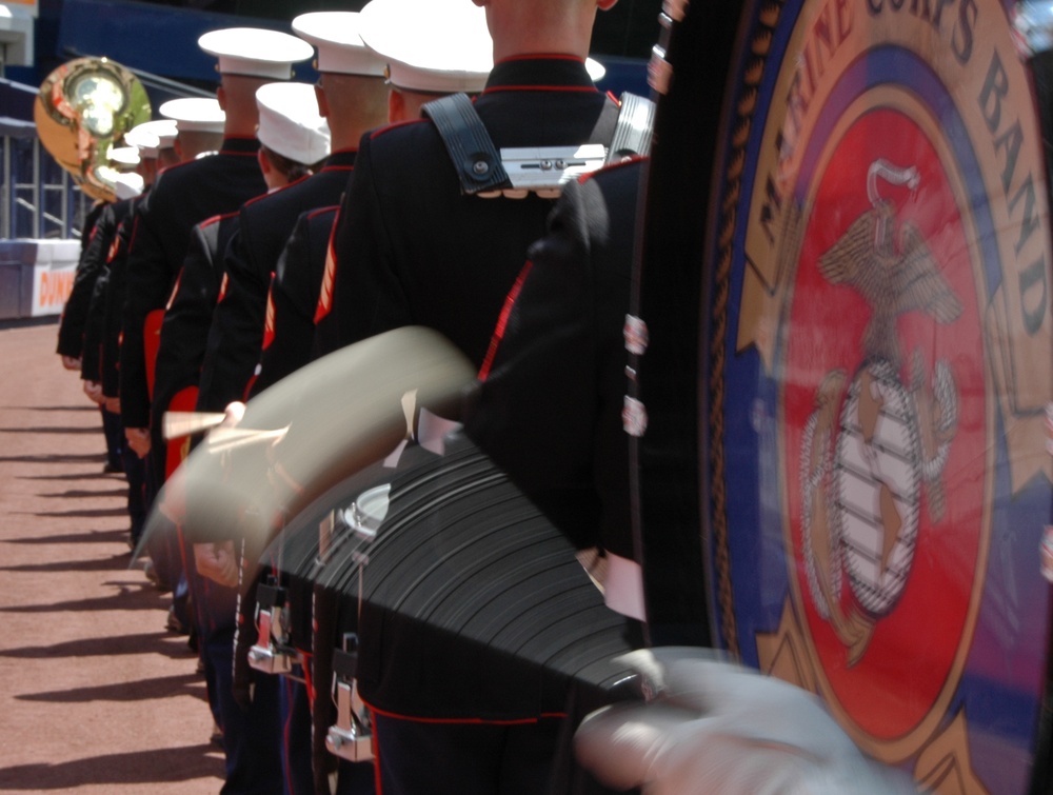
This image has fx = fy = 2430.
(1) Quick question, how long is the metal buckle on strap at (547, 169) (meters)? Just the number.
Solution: 0.18
